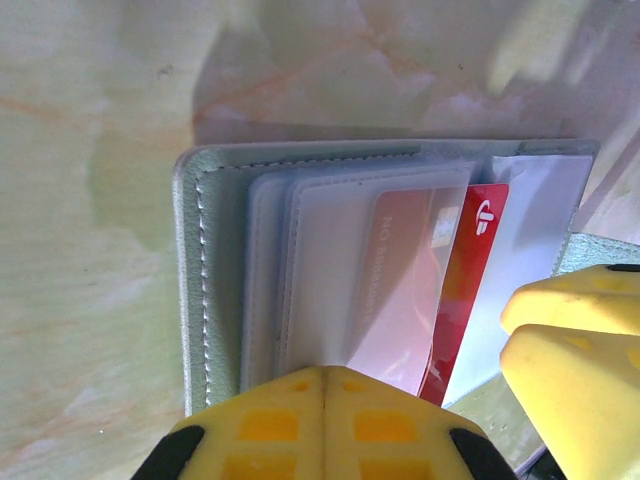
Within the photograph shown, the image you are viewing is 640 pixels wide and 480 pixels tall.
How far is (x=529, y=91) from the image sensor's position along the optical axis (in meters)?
0.118

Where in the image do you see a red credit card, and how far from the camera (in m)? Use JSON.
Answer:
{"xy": [470, 271], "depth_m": 0.116}

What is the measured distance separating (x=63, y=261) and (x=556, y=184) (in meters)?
0.143

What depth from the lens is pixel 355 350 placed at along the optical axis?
0.316ft

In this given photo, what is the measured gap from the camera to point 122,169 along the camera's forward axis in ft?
0.199

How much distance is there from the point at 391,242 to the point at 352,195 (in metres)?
0.018

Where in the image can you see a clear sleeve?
(340, 271)

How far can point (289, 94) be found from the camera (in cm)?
7.2

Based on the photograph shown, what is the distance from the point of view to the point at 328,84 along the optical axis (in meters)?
0.076

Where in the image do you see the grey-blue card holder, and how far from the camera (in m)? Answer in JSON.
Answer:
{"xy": [215, 271], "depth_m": 0.071}

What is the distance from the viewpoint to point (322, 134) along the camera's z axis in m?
0.080

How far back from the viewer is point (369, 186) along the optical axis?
7.9 centimetres

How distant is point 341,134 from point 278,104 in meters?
0.016

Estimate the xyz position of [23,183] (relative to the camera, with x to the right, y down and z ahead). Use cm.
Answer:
(-4.1, -0.8, 5.4)

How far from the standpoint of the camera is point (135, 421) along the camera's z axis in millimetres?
79

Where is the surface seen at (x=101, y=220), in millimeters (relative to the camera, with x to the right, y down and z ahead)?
(-34, -3, 62)

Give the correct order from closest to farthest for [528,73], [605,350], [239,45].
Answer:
[239,45], [605,350], [528,73]

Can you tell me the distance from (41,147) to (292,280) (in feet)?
0.146

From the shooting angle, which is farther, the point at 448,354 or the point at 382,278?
the point at 448,354

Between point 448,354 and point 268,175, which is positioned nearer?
point 268,175
